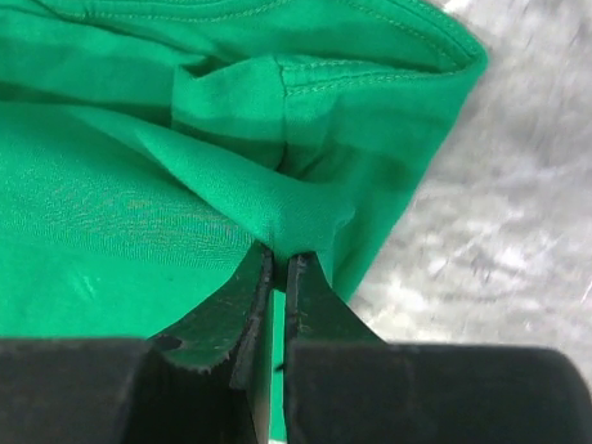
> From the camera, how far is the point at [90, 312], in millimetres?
237mm
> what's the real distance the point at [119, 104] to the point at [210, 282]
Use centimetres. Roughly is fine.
8cm
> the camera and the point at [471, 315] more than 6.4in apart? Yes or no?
Yes
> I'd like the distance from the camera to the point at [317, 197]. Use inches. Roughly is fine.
6in
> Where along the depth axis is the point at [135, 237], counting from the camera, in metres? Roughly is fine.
0.17m
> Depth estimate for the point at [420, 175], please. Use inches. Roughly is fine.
7in
